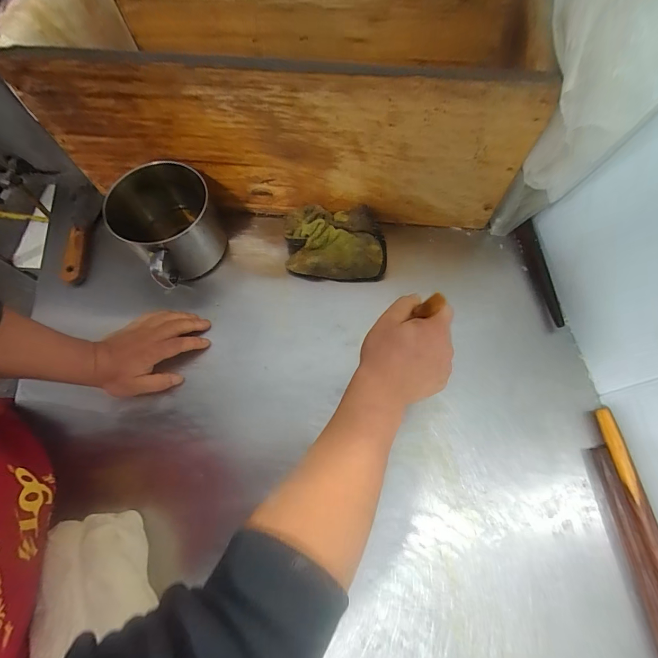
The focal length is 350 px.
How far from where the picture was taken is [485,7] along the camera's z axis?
51.5 cm

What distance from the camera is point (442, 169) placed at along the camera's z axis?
47.0cm

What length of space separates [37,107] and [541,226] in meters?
0.697

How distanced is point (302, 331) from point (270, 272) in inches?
9.56

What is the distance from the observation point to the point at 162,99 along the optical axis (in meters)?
0.417

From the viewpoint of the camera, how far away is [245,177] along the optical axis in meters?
0.513

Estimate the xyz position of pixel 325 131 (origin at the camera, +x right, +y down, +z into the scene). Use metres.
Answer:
(-0.004, -0.243, 0.430)

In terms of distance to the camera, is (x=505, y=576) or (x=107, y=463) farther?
(x=107, y=463)

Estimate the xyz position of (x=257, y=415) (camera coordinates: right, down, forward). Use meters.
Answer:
(-0.097, 0.118, 0.477)

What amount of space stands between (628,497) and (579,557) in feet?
0.307

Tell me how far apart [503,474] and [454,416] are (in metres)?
0.090

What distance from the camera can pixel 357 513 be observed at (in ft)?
0.812

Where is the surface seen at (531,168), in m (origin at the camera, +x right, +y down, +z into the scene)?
(0.248, -0.197, 0.429)

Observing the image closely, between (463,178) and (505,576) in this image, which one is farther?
(463,178)

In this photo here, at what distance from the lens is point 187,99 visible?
0.413m

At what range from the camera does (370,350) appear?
1.099 feet

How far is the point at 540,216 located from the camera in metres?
0.513

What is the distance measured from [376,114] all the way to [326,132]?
65 millimetres

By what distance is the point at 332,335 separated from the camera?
0.510 m

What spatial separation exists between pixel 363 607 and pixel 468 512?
0.162 metres

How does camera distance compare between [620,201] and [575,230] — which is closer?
[620,201]
